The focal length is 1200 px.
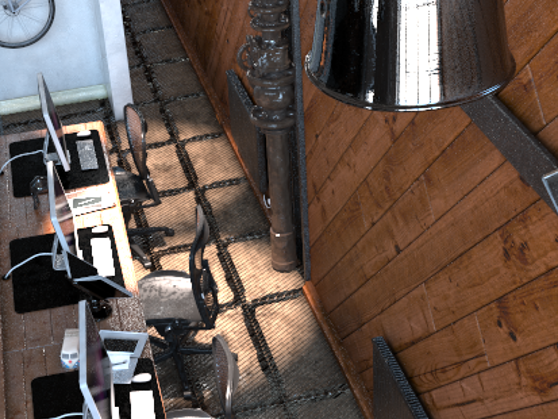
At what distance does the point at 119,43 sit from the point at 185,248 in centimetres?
239

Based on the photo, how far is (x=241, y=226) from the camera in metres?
9.24

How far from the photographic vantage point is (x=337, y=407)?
742 cm

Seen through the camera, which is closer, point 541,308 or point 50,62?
point 541,308

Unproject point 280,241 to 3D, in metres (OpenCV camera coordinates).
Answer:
(0.01, 0.23, 8.54)

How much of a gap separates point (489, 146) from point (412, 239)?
1.28 meters

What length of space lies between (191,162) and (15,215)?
2.32m

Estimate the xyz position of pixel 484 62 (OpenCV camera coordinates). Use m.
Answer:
(0.42, -0.30, 2.46)

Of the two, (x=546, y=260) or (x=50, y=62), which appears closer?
(x=546, y=260)

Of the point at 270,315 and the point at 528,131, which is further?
the point at 270,315

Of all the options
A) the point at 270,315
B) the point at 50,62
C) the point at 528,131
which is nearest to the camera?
the point at 528,131

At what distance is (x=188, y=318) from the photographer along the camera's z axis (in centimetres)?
747

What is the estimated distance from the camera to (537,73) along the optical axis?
4.19 meters

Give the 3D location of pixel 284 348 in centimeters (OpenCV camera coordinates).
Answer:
(3, 92, 795)

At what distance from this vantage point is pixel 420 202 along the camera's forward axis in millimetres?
5699

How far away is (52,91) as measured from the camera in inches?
439

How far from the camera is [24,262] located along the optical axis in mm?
7605

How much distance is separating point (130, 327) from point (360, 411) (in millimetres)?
1526

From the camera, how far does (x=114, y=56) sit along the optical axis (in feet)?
34.6

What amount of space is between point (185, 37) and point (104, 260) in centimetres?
503

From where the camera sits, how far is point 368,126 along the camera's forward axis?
249 inches

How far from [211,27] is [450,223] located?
569 centimetres

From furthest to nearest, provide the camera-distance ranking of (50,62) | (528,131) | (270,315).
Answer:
(50,62) > (270,315) > (528,131)
